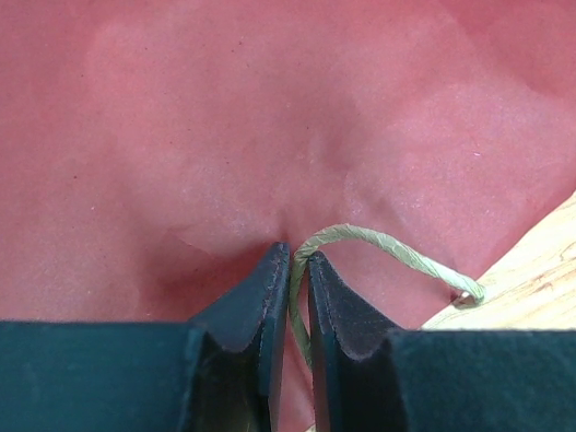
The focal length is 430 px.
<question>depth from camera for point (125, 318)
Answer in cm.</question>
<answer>I'd say 13.4 centimeters.</answer>
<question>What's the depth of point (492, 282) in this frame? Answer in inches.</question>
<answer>Roughly 12.7 inches from the viewpoint.</answer>
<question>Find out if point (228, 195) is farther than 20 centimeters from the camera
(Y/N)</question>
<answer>N</answer>
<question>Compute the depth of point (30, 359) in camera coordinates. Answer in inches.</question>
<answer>Depth: 1.3 inches.</answer>
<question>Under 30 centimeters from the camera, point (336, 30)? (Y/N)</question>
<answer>Y</answer>
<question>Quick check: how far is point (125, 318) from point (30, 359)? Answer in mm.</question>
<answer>Looks like 107 millimeters.</answer>
